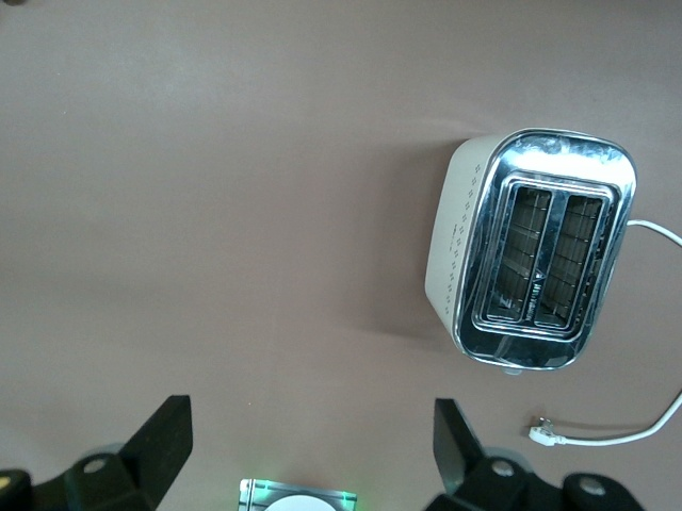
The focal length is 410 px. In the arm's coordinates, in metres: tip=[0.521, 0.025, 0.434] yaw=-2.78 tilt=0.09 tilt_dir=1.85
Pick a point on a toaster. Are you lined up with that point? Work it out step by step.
Toaster: pixel (533, 250)
Going straight down, the gripper lands at: (335, 236)
Offset right in the picture ≈ 0.210 m
Offset up in the picture ≈ 0.008 m, after correcting for the viewing angle (in raw pixels, the point is below the landing spot)
Picture right, in the arm's axes = (cos(yaw), sin(yaw)) = (cos(-2.78), sin(-2.78)) = (-0.935, -0.354)
Picture up, in the arm's axes = (-sin(yaw), cos(yaw)) = (0.354, -0.935)
Move = offset right × picture right + offset up × picture up = 0.210 × (-0.935, -0.354) + 0.008 × (0.354, -0.935) = (-0.194, -0.082) m
New position = tip + move = (0.521, 0.025) + (-0.194, -0.082) = (0.327, -0.057) m
Length of the move = √((-0.194)² + (-0.082)²) = 0.211 m
Lined up (within 0.02 m)? 0.211 ≥ 0.02, so no
